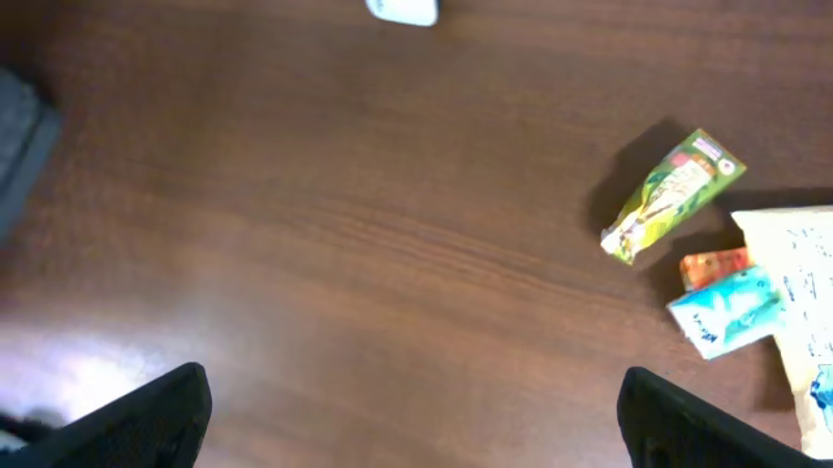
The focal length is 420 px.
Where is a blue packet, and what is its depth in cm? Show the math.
Location: (723, 312)
Edges: (716, 282), (742, 346)
Size in pixels = √((742 − 716)² + (346 − 282)²) = 69 px
Physical size ≈ 5.5 cm
Distance from the camera = focal length × physical size / size in pixels = 420 × 5.5 / 69 = 33.5 cm
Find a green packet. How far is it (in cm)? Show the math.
Location: (670, 195)
Edges: (606, 250), (723, 147)
Size in pixels = √((723 − 606)² + (250 − 147)²) = 156 px
Physical size ≈ 14.4 cm
Distance from the camera = focal length × physical size / size in pixels = 420 × 14.4 / 156 = 38.8 cm
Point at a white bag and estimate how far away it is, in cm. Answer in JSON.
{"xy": [797, 278], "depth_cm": 34.8}
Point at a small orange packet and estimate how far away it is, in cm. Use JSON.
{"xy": [715, 265], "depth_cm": 38.0}
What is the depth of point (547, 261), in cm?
43.7
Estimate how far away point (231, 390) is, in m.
0.47
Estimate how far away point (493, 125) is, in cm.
48.3
